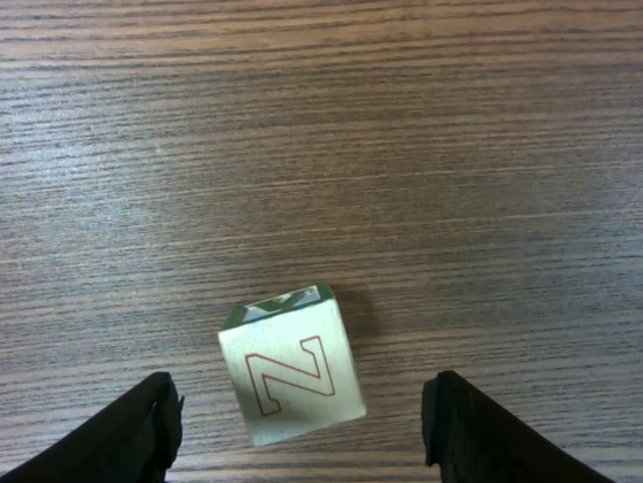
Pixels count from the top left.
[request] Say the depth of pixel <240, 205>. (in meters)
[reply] Approximately 0.133 meters
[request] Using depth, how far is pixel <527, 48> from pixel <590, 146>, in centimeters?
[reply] Approximately 3.6 centimeters
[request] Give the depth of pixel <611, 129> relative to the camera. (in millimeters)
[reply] Approximately 138 millimeters
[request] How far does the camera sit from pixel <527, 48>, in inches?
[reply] Approximately 5.3 inches
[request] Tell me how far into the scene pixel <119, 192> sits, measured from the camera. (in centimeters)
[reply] Approximately 13.0 centimeters
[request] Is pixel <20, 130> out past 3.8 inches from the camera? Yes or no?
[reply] Yes
